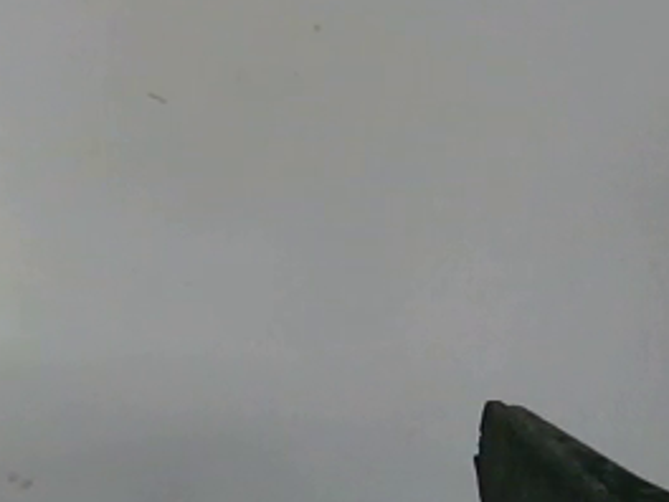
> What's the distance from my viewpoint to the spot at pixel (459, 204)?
17.7 in
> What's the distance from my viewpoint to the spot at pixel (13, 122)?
14.9 in
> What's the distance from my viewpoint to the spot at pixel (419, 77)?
17.6 in
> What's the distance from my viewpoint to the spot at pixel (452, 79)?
17.9 in
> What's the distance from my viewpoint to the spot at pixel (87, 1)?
15.5 in
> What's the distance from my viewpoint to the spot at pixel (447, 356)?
17.3 in
